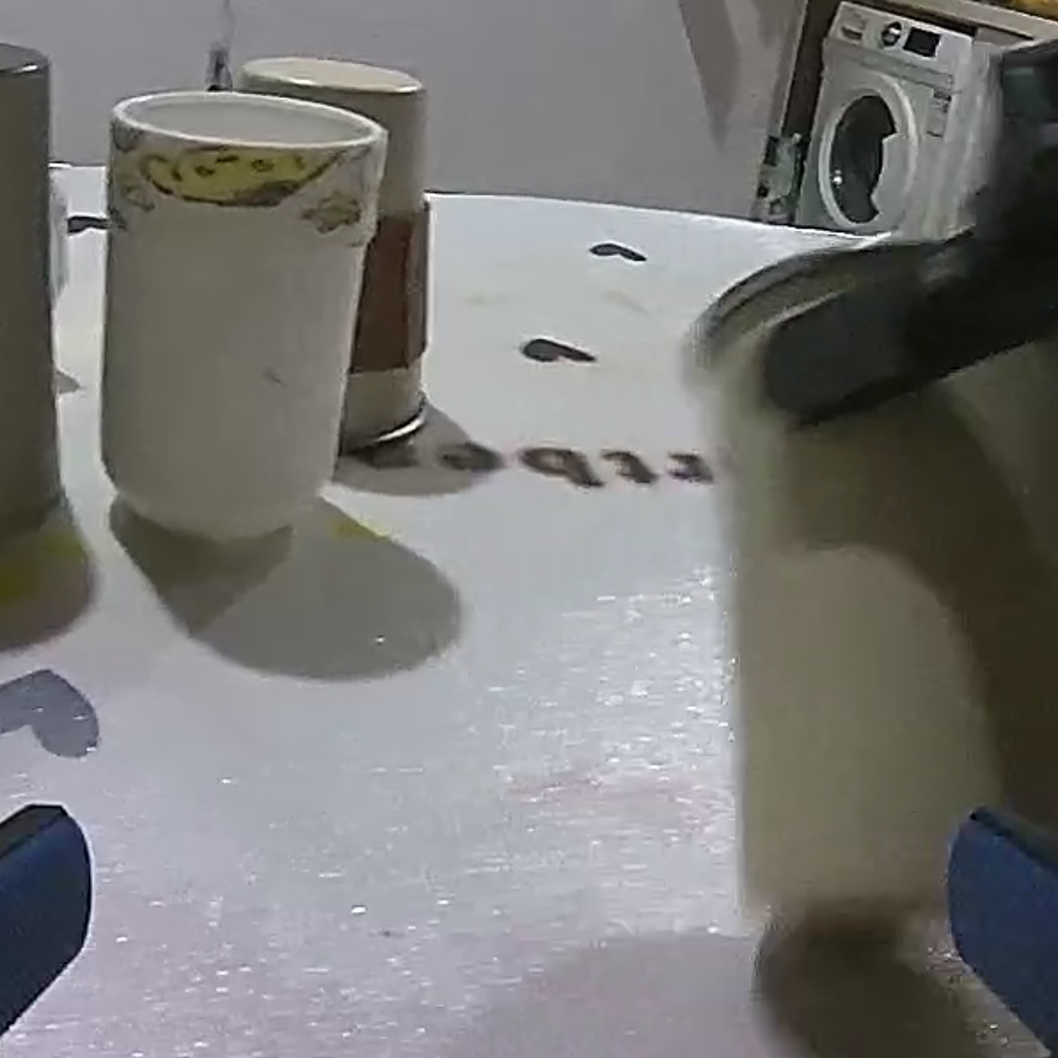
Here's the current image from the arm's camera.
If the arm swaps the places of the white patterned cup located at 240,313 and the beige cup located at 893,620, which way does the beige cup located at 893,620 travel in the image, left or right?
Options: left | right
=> left
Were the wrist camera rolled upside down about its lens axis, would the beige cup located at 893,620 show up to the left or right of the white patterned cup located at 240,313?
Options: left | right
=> left
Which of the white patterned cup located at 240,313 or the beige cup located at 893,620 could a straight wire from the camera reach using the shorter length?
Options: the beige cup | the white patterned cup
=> the beige cup
